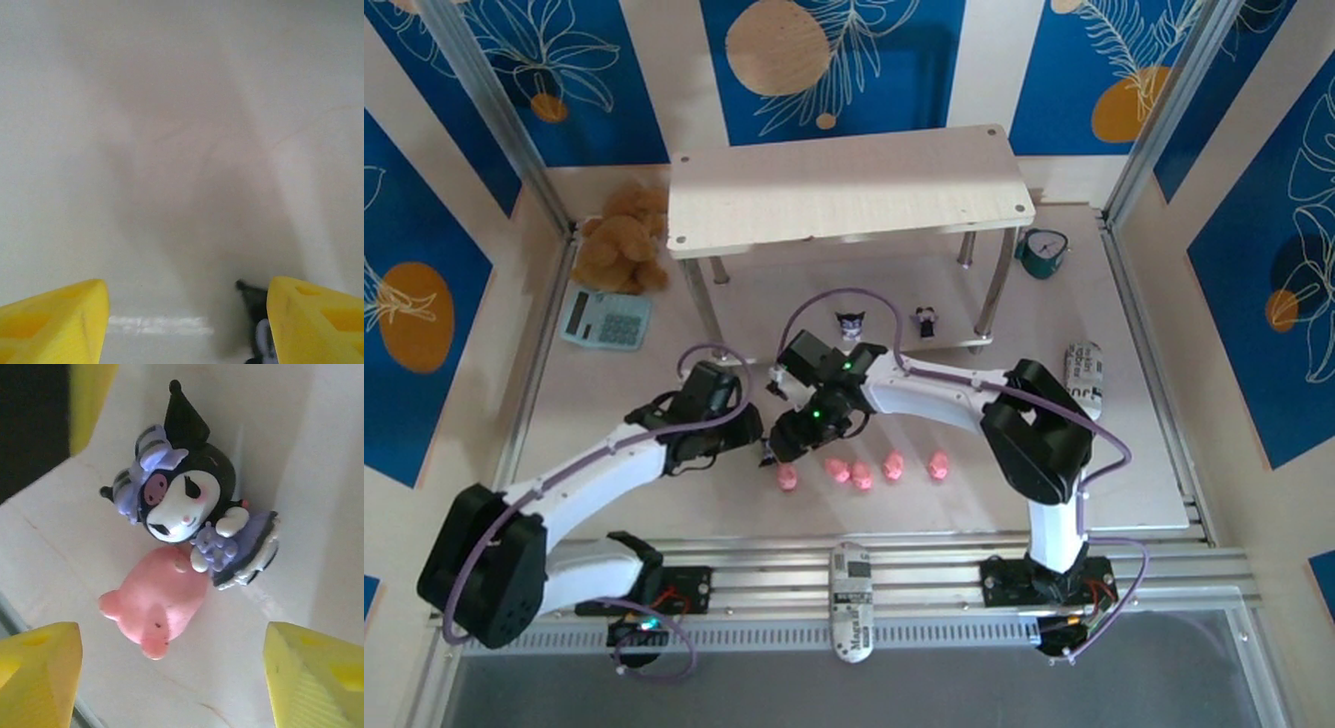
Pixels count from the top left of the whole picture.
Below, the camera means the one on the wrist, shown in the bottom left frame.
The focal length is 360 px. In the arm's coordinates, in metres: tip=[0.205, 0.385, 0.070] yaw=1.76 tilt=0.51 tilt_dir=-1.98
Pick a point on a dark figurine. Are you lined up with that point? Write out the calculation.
Dark figurine: pixel (184, 497)
Going straight down, the gripper lands at: (212, 594)
Error right in the image ~ -0.008 m
Error up in the image ~ 0.034 m
Image right, in the arm's axes = (cos(yaw), sin(yaw)) = (cos(1.76), sin(1.76)) = (-0.188, 0.982)
Image up, in the arm's axes = (-sin(yaw), cos(yaw)) = (-0.982, -0.188)
Move = error right * image right + error up * image up = -0.008 * (-0.188, 0.982) + 0.034 * (-0.982, -0.188) = (-0.032, -0.014) m
New position = tip + move = (0.205, 0.385) + (-0.032, -0.014) = (0.173, 0.371) m
Distance to move = sqrt((-0.032)**2 + (-0.014)**2) = 0.035 m
Lined up (within 0.02 m)? 0.035 >= 0.02, so no
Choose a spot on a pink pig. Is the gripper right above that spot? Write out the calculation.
Pink pig: pixel (152, 612)
Going straight down, the gripper lands at: (212, 594)
Error right in the image ~ -0.024 m
Error up in the image ~ -0.012 m
Image right, in the arm's axes = (cos(yaw), sin(yaw)) = (cos(1.76), sin(1.76)) = (-0.188, 0.982)
Image up, in the arm's axes = (-sin(yaw), cos(yaw)) = (-0.982, -0.188)
Move = error right * image right + error up * image up = -0.024 * (-0.188, 0.982) + (-0.012) * (-0.982, -0.188) = (0.016, -0.021) m
New position = tip + move = (0.205, 0.385) + (0.016, -0.021) = (0.221, 0.364) m
Distance to move = sqrt(0.016**2 + (-0.021)**2) = 0.026 m
Lined up (within 0.02 m)? 0.026 >= 0.02, so no
